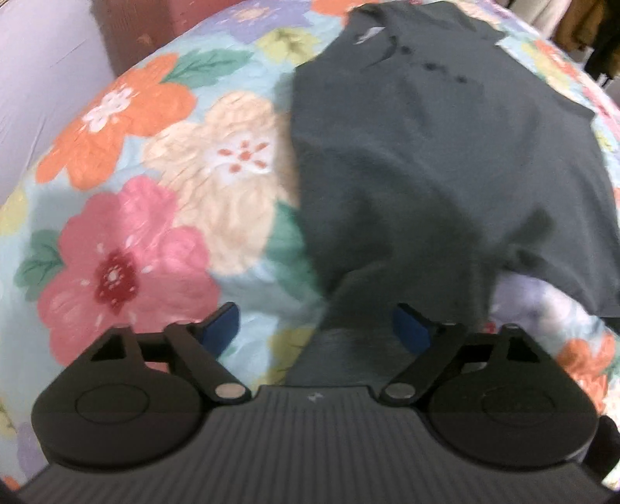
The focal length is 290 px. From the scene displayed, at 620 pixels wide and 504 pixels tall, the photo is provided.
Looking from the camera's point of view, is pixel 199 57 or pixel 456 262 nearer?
pixel 456 262

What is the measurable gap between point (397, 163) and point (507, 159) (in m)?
0.134

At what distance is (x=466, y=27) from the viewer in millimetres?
360

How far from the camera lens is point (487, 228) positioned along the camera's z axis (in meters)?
0.196

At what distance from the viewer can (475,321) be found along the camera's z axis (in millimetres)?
175

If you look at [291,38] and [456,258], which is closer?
[456,258]

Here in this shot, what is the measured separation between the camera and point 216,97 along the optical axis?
0.244 meters

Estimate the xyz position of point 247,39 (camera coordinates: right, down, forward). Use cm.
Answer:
(-7.8, -24.0, 27.8)

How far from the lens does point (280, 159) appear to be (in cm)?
22.3

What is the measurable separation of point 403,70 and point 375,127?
11.1 centimetres

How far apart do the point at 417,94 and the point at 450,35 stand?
224 mm

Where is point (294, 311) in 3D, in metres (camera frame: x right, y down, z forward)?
(-0.012, 0.045, 0.181)

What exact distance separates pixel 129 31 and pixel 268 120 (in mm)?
425

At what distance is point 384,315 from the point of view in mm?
169

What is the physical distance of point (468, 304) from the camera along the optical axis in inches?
6.97

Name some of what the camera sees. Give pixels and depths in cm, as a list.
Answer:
- bedspread (136, 194): 20.3 cm

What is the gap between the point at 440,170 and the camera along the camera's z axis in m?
0.209

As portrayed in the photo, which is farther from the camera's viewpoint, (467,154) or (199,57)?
(199,57)
